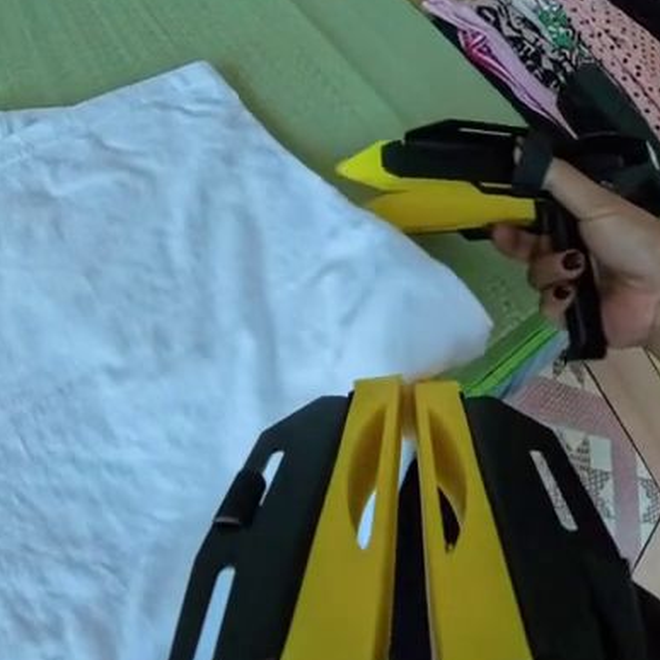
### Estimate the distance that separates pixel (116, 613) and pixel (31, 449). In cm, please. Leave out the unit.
10.4

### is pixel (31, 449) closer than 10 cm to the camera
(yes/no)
No

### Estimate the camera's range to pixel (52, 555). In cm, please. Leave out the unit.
22.3

